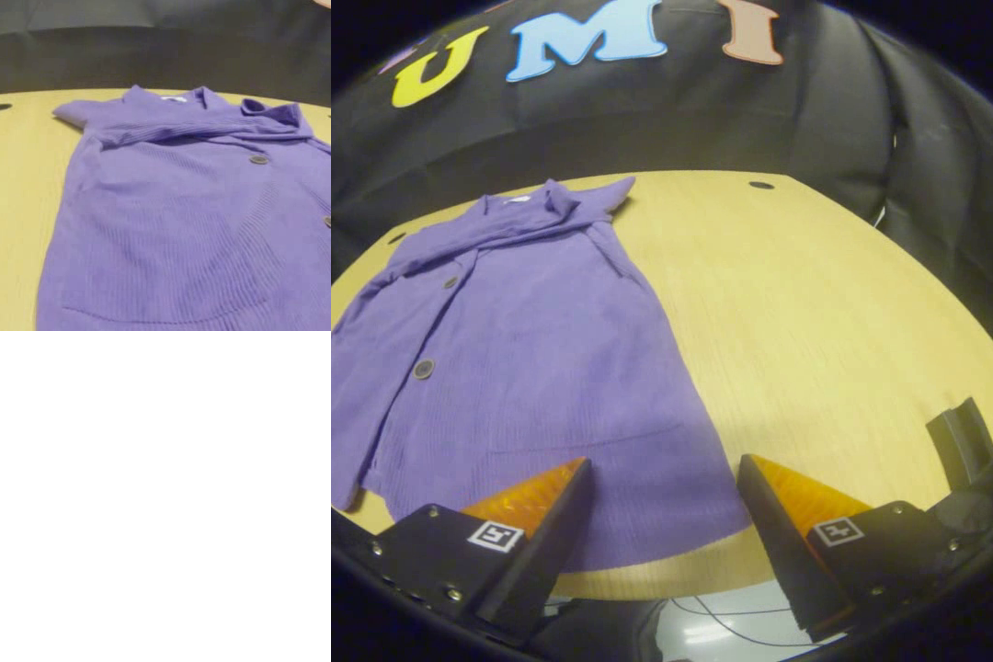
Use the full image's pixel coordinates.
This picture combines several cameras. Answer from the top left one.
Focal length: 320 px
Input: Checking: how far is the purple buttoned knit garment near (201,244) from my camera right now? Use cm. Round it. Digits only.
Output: 24
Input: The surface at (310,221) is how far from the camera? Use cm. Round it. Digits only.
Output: 29
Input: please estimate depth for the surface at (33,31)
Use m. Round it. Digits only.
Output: 0.68
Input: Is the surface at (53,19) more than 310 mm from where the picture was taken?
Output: yes
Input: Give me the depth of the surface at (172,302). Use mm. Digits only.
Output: 185
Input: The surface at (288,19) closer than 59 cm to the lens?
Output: no
